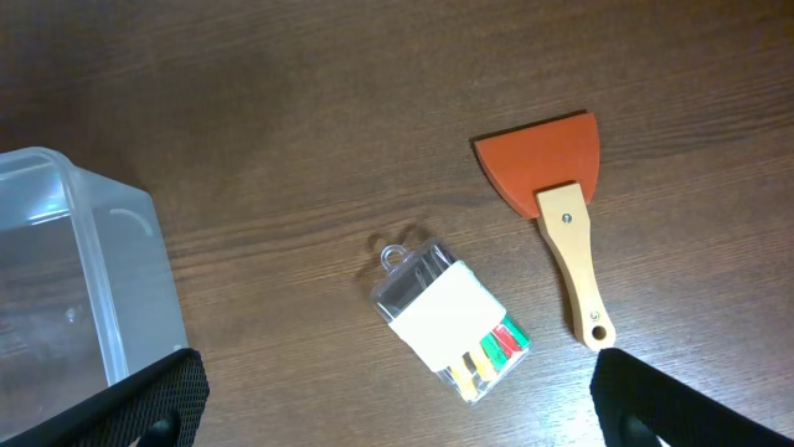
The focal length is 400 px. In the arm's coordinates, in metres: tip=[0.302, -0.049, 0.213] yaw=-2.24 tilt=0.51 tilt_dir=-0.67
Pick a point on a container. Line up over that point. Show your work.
Container: at (89, 353)
Where the gripper would land: (394, 293)
Offset right in the image ≈ -0.244 m
Offset up in the image ≈ -0.053 m
Image right, in the arm's axes = (cos(yaw), sin(yaw)) = (cos(-2.24), sin(-2.24)) = (-0.620, -0.784)
Image up, in the arm's axes = (-sin(yaw), cos(yaw)) = (0.784, -0.620)
Move = offset right × image right + offset up × image up = -0.244 × (-0.620, -0.784) + (-0.053) × (0.784, -0.620) = (0.110, 0.224) m
New position = tip + move = (0.302, -0.049) + (0.110, 0.224) = (0.412, 0.175) m
Distance to move = √(0.110² + 0.224²) = 0.250 m
Lined up to begin with (within 0.02 m)? 0.250 ≥ 0.02, so no
